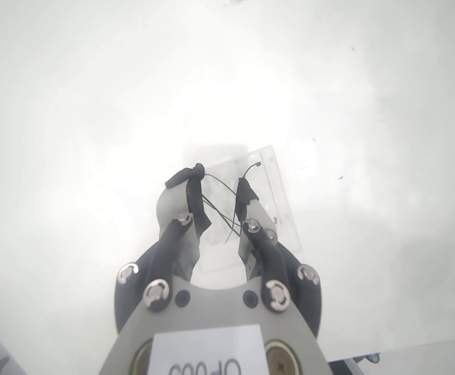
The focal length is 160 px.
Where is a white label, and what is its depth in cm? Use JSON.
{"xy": [229, 351], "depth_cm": 4.6}
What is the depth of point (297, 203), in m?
0.17
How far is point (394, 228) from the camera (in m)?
0.17
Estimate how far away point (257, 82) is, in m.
0.15
